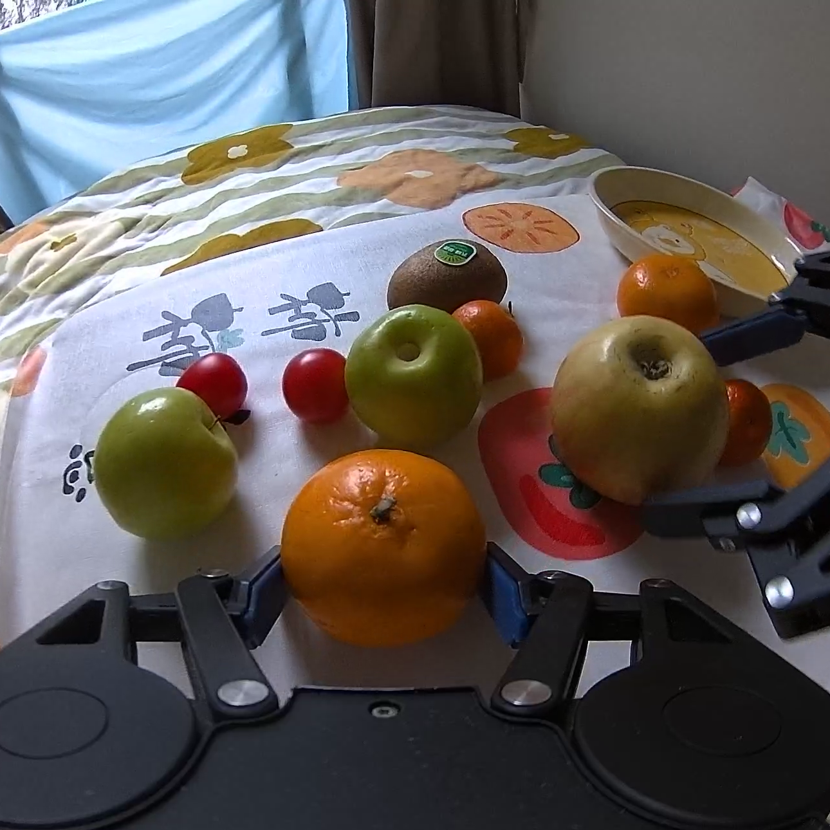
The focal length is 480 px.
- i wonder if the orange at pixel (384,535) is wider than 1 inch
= yes
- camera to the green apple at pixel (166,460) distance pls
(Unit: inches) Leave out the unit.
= 5.8
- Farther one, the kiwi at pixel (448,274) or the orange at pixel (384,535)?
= kiwi
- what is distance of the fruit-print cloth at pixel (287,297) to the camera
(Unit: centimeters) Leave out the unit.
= 26.5
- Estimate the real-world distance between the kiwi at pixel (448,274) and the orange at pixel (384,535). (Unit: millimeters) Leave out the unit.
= 147
